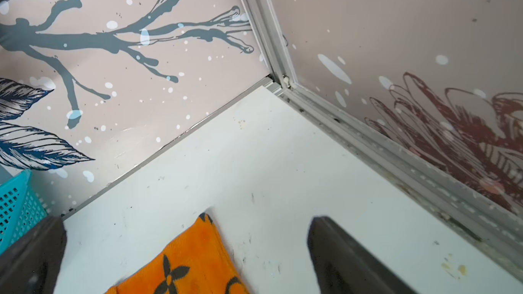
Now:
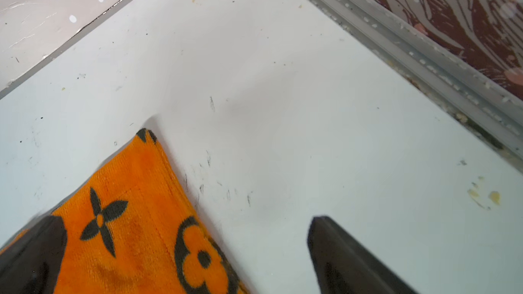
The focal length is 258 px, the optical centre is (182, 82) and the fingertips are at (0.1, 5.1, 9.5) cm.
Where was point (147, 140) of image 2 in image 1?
[205, 220]
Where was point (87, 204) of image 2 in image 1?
[160, 268]
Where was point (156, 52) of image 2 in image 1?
[214, 162]
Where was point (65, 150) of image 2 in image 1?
[146, 230]
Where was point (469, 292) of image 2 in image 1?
out of view
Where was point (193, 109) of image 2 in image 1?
[240, 202]
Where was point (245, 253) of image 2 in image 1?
out of view
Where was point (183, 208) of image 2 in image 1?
[230, 270]
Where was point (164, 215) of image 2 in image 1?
[216, 277]
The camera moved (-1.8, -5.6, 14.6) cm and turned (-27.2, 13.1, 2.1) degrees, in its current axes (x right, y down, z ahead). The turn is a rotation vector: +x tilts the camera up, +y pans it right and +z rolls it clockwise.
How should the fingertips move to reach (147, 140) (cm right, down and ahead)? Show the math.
Match in image 1: (205, 220)
Lens distortion: small, but non-square pixels can throw off triangulation
Depth by eye: about 25.9 cm
Right of the camera: about -3.6 cm
Down from the camera: about 5.5 cm
Offset = (right, down, depth) - fingertips = (-3.6, 5.5, 25.9) - (0.1, 5.1, 9.5) = (-3.7, 0.4, 16.4) cm
Between the fingers? no
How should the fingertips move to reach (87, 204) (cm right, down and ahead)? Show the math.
Match in image 1: (160, 268)
Lens distortion: small, but non-square pixels can throw off triangulation
Depth by eye: about 25.3 cm
Right of the camera: about -9.4 cm
Down from the camera: about 11.2 cm
Offset = (right, down, depth) - fingertips = (-9.4, 11.2, 25.3) - (0.1, 5.1, 9.5) = (-9.5, 6.1, 15.8) cm
Between the fingers? no
